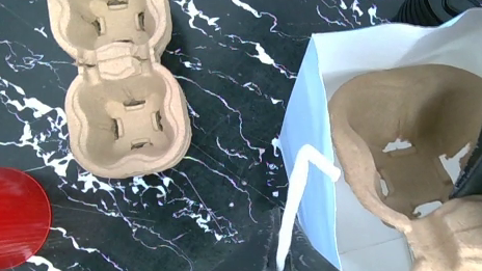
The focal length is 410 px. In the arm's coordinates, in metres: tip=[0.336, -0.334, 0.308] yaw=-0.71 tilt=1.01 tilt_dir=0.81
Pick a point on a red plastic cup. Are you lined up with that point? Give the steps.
Red plastic cup: at (1, 204)
Spot straight below the gripper: (265, 226)
Offset right in the picture ≈ -0.231 m
Offset up in the picture ≈ 0.017 m
Picture right, in the arm's axes = (cos(yaw), sin(yaw)) = (cos(-0.71), sin(-0.71)) = (0.758, -0.652)
Picture up, in the arm's axes = (-sin(yaw), cos(yaw)) = (0.652, 0.758)
Move = offset right × picture right + offset up × picture up = -0.231 × (0.758, -0.652) + 0.017 × (0.652, 0.758) = (-0.164, 0.163) m
New position = tip + move = (0.336, -0.334) + (-0.164, 0.163) = (0.172, -0.171) m
Length of the move = √((-0.164)² + 0.163²) = 0.231 m
Lined up (within 0.02 m)? 0.231 ≥ 0.02, so no
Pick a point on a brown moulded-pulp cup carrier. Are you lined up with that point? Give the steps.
Brown moulded-pulp cup carrier: at (107, 0)
Spot straight below the gripper: (265, 226)
Offset right in the picture ≈ -0.168 m
Offset up in the picture ≈ 0.230 m
Picture right, in the arm's axes = (cos(yaw), sin(yaw)) = (cos(-0.71), sin(-0.71)) = (0.758, -0.652)
Picture up, in the arm's axes = (-sin(yaw), cos(yaw)) = (0.652, 0.758)
Move = offset right × picture right + offset up × picture up = -0.168 × (0.758, -0.652) + 0.230 × (0.652, 0.758) = (0.023, 0.284) m
New position = tip + move = (0.336, -0.334) + (0.023, 0.284) = (0.359, -0.050) m
Length of the move = √(0.023² + 0.284²) = 0.285 m
Lined up (within 0.02 m)? 0.285 ≥ 0.02, so no
